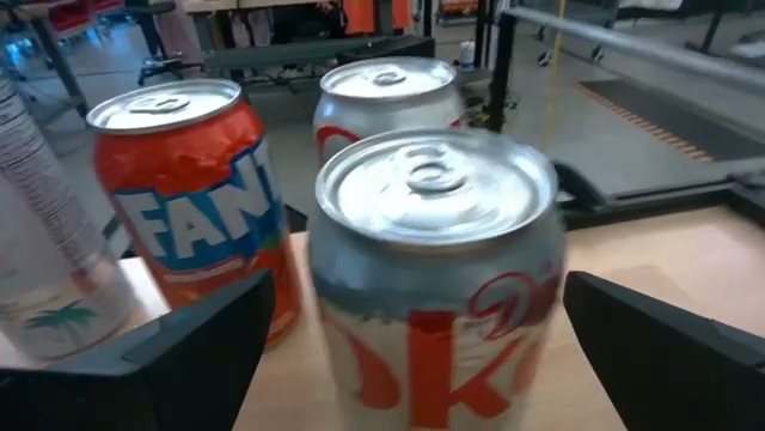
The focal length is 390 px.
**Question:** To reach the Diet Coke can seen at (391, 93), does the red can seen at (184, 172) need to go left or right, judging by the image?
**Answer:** right

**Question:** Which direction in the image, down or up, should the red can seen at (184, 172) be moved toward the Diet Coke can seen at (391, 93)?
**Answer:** up

